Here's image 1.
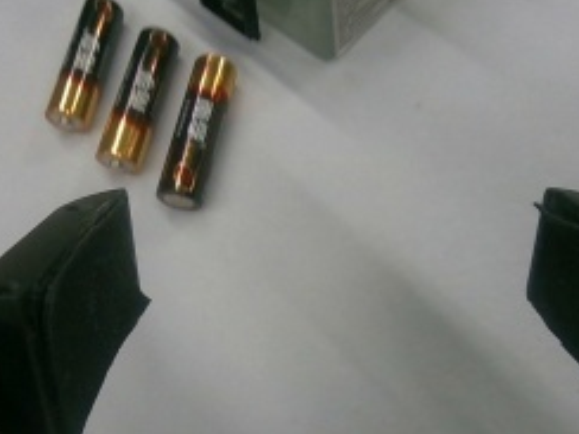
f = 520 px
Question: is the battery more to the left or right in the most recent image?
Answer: left

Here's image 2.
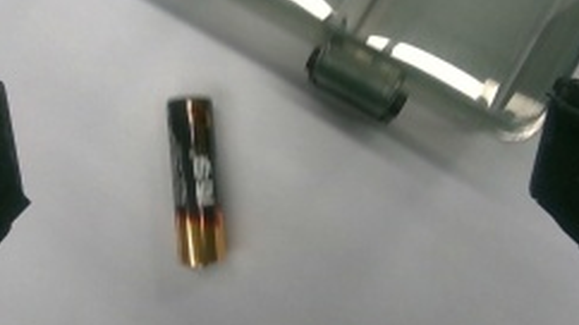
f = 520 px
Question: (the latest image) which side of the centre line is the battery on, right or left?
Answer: left

